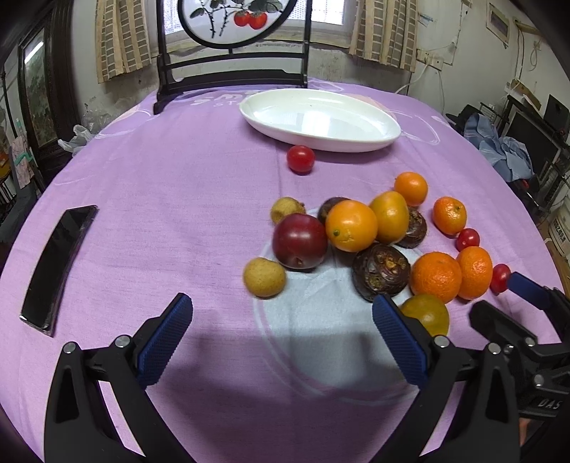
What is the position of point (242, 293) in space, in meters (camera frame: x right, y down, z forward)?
(-0.027, 0.040, 0.144)

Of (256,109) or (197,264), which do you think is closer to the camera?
(197,264)

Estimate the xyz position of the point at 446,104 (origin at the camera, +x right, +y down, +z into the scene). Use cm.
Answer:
(100.4, -79.7, 87.1)

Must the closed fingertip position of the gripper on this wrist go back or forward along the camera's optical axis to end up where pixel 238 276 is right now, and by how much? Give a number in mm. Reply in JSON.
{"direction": "forward", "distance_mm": 22}

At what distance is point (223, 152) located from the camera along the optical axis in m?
0.254

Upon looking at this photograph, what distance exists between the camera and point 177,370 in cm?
10.6

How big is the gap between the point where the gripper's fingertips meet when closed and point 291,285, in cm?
2.1

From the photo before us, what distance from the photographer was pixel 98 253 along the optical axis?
153 mm

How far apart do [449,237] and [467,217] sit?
6.7 cm

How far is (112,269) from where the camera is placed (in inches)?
5.74

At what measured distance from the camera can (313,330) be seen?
129 mm

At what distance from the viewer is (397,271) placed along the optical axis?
13.5 centimetres

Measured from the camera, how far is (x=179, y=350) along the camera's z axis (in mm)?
115

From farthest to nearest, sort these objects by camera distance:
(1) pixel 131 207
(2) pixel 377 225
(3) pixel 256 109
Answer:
(3) pixel 256 109
(1) pixel 131 207
(2) pixel 377 225

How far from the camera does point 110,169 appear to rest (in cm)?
23.4

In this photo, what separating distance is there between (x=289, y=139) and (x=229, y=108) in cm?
19.2

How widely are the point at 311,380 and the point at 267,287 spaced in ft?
0.212

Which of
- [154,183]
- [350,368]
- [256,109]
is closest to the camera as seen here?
[350,368]

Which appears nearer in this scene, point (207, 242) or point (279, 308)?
point (279, 308)

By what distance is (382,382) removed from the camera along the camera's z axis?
0.105 metres

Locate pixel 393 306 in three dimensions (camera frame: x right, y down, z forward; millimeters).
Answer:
(53, 34, 91)

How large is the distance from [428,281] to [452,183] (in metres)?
0.223

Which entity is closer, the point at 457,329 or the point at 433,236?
the point at 457,329

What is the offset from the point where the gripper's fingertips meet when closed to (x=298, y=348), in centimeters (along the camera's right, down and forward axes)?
(1.0, 3.5, -0.9)

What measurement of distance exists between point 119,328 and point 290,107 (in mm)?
408

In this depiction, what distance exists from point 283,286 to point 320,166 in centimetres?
15.9

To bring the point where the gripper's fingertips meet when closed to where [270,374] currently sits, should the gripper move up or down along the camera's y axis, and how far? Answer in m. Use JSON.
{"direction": "down", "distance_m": 0.048}
